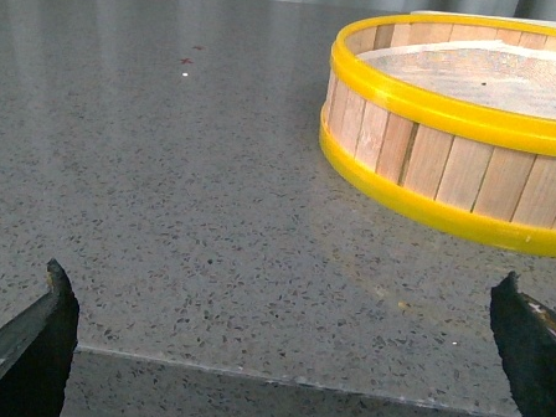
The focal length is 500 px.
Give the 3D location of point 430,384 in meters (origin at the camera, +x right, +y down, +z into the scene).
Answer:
(0.053, 0.061, 0.179)

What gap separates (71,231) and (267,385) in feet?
0.396

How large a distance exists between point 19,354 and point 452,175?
21.5 centimetres

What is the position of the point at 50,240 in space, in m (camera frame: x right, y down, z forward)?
(-0.106, 0.015, 0.222)

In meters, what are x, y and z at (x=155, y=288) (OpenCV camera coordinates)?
(-0.051, 0.033, 0.204)

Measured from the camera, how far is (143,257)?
218 mm

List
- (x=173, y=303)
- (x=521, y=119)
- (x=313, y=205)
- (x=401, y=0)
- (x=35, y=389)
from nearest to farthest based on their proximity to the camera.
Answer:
(x=35, y=389) < (x=173, y=303) < (x=521, y=119) < (x=313, y=205) < (x=401, y=0)

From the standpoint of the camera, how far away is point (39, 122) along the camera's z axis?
326mm

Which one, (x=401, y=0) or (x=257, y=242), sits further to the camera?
(x=401, y=0)

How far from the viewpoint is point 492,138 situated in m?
0.226

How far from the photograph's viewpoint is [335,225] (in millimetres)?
255

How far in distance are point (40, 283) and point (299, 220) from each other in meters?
0.126

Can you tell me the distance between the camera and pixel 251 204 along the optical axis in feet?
0.866

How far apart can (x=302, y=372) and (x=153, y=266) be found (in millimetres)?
80

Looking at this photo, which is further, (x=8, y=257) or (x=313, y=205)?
(x=313, y=205)

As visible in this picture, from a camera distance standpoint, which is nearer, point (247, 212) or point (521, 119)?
point (521, 119)

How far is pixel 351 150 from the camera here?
286 millimetres

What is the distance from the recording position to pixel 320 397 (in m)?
0.175

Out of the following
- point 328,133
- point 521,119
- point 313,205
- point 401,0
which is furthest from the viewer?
point 401,0

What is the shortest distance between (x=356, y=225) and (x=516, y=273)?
0.247 ft

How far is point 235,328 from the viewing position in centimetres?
19.0

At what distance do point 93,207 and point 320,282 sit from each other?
12.1cm

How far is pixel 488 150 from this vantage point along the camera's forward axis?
232 mm
